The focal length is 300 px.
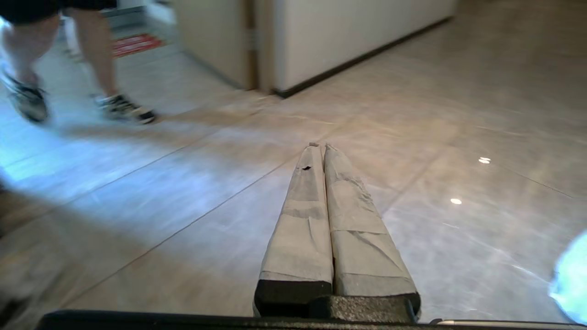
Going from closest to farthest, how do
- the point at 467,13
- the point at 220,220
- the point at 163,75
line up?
the point at 220,220, the point at 163,75, the point at 467,13

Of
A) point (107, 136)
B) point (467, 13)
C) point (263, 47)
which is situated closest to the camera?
point (107, 136)

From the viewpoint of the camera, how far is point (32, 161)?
3.807ft

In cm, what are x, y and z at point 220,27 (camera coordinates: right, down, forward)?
(-37.5, -73.1, 152.4)

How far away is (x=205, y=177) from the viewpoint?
109.9cm

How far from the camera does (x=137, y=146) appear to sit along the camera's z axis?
1.241 m

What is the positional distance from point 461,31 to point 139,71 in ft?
8.213

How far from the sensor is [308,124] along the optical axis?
4.510ft

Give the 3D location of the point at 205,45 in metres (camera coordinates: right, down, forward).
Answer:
(-0.525, -0.737, 1.760)

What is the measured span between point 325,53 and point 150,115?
0.965m

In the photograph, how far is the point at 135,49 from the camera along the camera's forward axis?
2111mm

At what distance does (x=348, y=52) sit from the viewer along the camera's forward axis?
179.1 cm

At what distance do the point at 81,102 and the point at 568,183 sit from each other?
2207 millimetres

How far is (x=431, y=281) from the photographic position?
2.640 ft

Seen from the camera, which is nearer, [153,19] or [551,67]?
[551,67]

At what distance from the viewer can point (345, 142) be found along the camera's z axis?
1.273m

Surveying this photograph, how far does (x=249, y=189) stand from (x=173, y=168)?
322 mm

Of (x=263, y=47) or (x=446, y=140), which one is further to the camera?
(x=263, y=47)

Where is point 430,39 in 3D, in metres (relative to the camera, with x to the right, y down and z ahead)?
(1.074, -1.023, 2.321)

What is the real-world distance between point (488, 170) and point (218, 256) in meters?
1.050

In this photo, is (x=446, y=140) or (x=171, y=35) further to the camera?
(x=171, y=35)

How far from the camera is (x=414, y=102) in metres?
1.548

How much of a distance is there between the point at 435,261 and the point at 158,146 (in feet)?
3.625
